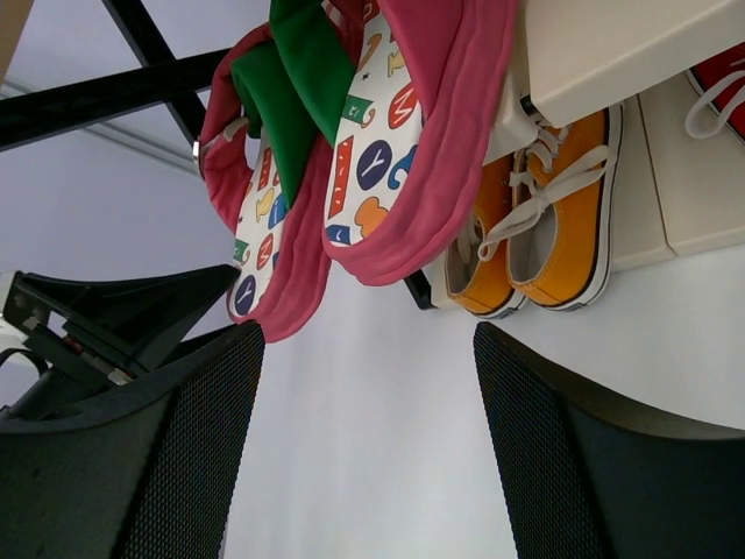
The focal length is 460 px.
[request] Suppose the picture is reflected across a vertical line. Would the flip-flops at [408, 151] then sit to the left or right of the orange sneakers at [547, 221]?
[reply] right
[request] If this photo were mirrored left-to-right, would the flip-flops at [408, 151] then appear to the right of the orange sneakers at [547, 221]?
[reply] yes
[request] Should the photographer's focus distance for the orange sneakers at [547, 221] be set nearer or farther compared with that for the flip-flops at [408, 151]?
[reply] farther
